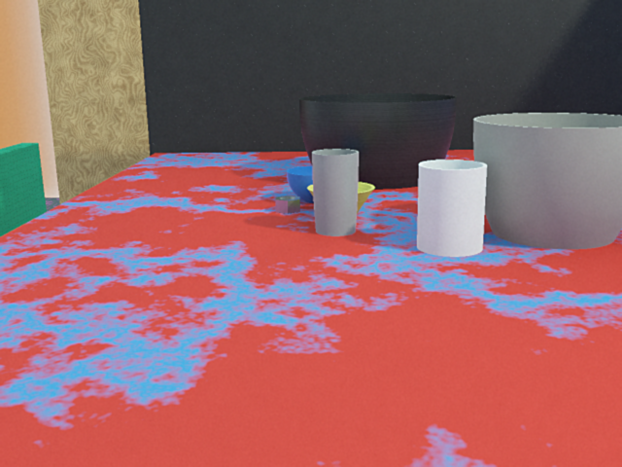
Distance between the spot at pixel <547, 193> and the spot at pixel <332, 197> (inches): 8.9
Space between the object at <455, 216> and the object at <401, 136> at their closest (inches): 9.1
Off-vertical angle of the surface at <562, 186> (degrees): 10
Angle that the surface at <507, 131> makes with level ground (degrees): 89
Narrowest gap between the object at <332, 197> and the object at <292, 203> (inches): 3.4
